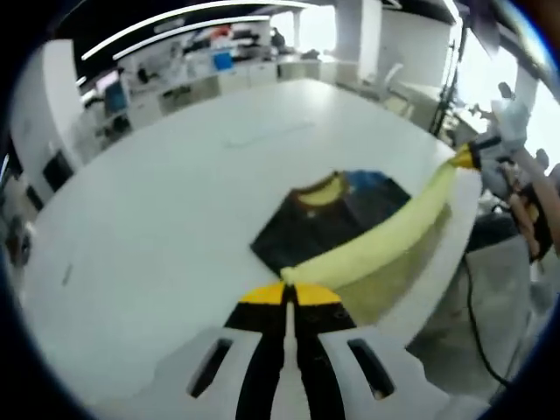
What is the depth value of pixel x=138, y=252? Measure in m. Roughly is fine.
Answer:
It's about 0.27 meters away.
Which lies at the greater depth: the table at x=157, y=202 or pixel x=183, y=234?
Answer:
The table at x=157, y=202.
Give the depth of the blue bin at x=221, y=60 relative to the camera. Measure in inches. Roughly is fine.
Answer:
That's 65 inches.
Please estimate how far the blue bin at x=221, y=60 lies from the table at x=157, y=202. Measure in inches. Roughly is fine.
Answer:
Just about 88 inches.
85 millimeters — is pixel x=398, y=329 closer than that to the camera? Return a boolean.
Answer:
false
